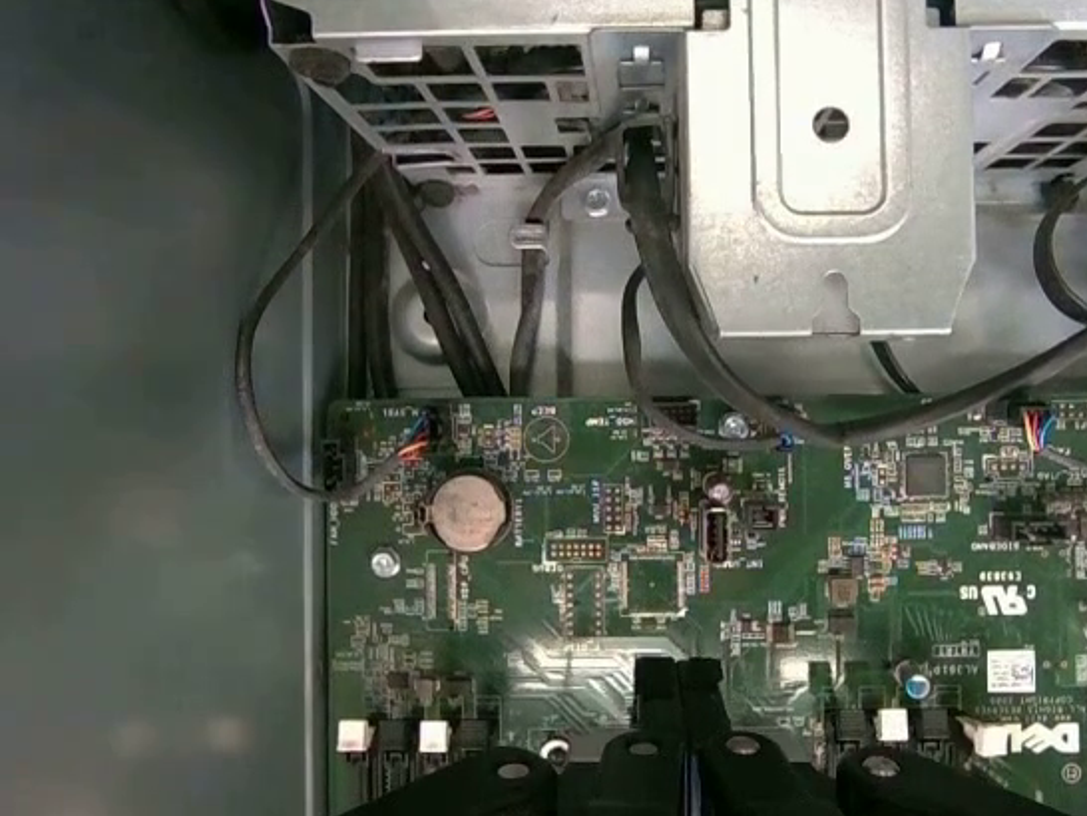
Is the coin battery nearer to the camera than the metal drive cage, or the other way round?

metal drive cage

